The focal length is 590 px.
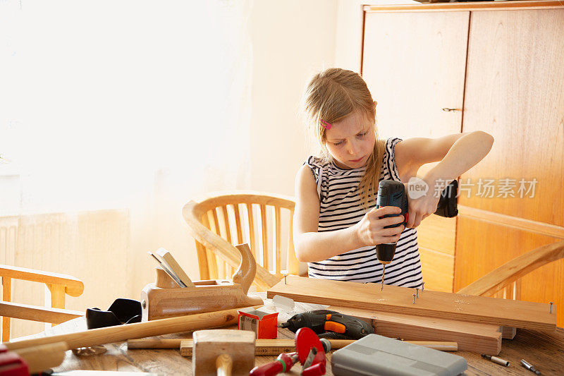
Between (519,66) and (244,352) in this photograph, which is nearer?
(244,352)

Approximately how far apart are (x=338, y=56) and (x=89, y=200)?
74.2 inches

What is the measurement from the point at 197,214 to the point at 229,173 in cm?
109

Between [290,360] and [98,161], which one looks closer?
[290,360]

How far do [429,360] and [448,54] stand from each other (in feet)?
6.35

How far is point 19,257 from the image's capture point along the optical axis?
2.60 metres

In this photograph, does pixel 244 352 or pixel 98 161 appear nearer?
pixel 244 352

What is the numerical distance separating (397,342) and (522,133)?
5.30 feet

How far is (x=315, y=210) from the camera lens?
1808 mm

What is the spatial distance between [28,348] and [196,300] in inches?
19.7

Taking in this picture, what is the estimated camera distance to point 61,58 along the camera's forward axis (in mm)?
2588

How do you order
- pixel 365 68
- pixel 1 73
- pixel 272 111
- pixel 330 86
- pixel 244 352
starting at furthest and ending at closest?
pixel 272 111 → pixel 365 68 → pixel 1 73 → pixel 330 86 → pixel 244 352

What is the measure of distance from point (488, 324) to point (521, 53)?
4.96 feet

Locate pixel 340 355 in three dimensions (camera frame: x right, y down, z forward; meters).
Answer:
(0.11, 0.30, 1.07)

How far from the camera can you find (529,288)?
97.0 inches

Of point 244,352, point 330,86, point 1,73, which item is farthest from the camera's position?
point 1,73

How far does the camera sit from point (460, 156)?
1662 mm

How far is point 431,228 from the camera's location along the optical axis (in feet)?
9.37

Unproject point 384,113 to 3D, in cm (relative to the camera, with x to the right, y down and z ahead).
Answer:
(52, -38, 299)

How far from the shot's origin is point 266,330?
1251mm

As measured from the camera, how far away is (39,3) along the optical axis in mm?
2482

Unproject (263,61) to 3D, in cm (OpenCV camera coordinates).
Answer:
(-11, -75, 349)

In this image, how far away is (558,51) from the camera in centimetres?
231
